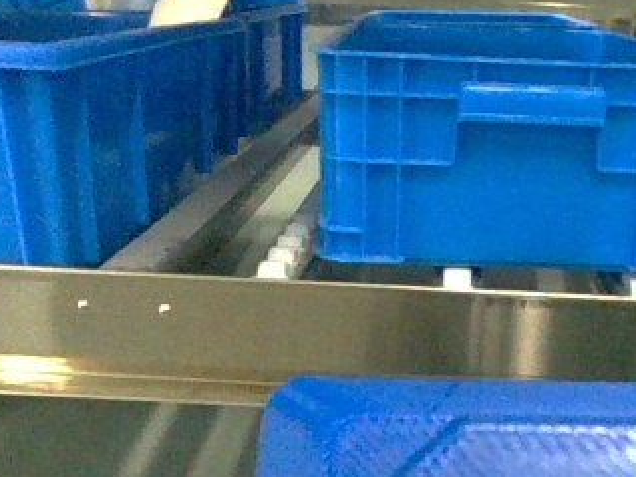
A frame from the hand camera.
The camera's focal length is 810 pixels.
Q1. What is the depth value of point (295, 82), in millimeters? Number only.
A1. 1357

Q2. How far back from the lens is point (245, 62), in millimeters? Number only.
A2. 1039

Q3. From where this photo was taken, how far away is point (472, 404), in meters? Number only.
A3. 0.070

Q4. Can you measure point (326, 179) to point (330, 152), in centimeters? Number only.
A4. 2.1

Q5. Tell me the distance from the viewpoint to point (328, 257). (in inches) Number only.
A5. 24.7

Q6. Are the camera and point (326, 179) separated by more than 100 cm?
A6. No

